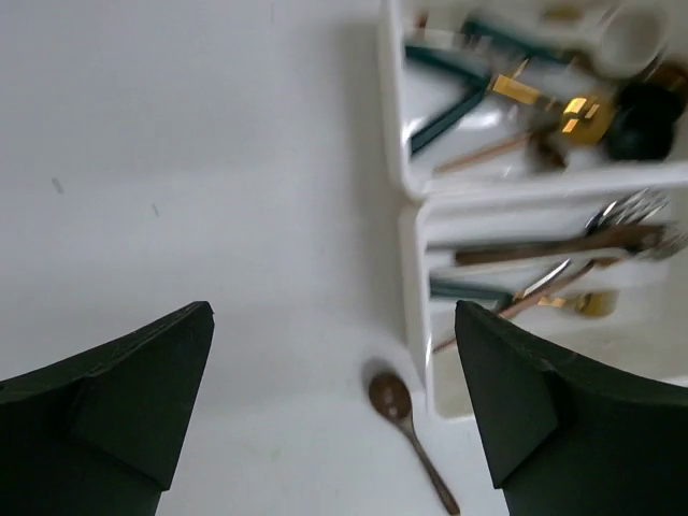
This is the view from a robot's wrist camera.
How far back from the lens is the spot at pixel (29, 221) (cm)? Round it.
30 centimeters
What is the true 3D distance from the spot at pixel (312, 487) to the spot at pixel (201, 163) (cm)? Round it.
28 centimeters
Could you work out the distance between the spot at pixel (545, 256) and the spot at pixel (510, 477) (cm)? Round it.
27 centimeters
